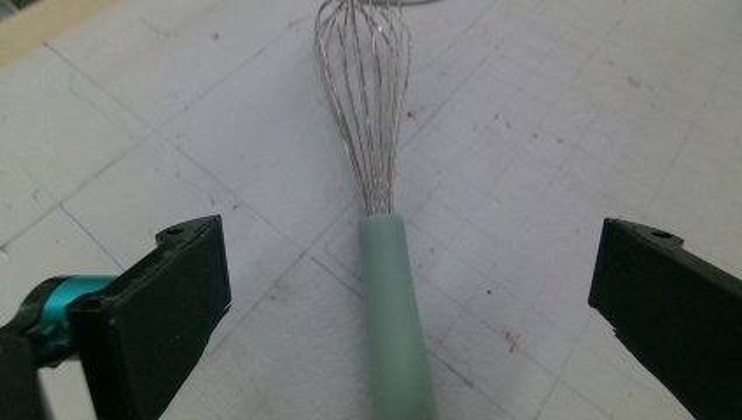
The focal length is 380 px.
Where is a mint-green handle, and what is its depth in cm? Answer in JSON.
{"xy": [399, 371], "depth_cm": 14.9}
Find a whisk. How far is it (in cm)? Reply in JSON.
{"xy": [361, 34], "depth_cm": 27.0}
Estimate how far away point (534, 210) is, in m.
0.201
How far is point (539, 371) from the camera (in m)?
0.165
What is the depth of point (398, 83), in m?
0.247
